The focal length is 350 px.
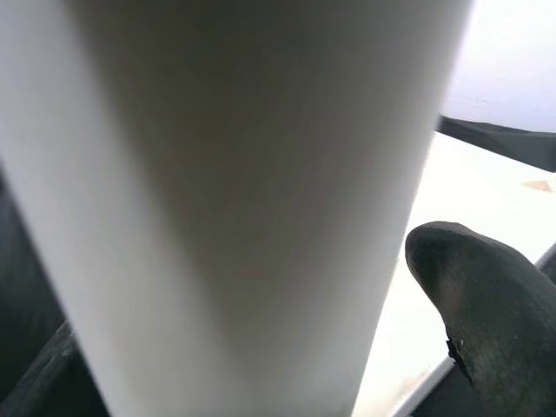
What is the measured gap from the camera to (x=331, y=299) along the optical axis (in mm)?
71

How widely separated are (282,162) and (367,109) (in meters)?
0.03

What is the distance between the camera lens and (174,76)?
6.5cm

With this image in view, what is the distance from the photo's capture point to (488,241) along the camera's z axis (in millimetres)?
71

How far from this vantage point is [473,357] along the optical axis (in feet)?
0.22

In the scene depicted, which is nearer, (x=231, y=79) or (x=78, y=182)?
(x=231, y=79)

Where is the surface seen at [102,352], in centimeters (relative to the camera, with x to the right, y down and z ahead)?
(-3.1, 2.6, 6.2)

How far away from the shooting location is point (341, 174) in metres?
0.07

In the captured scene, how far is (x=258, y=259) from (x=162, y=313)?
1.9 cm

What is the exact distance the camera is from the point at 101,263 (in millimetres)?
65

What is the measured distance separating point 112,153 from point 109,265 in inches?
1.04

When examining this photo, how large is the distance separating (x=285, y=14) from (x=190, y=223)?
34 mm

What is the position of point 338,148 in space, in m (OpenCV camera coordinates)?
(0.010, -0.010, 0.060)

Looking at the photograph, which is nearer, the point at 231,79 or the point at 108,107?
the point at 231,79

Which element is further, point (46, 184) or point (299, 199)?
point (46, 184)

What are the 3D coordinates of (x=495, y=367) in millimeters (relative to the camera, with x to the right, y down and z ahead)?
(41, 31, 65)

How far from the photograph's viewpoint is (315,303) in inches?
2.62

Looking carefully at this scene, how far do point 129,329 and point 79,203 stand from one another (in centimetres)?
4.6

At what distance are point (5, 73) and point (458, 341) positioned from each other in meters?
0.11

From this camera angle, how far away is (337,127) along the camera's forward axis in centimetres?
5.7

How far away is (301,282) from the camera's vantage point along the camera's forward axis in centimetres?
6.2
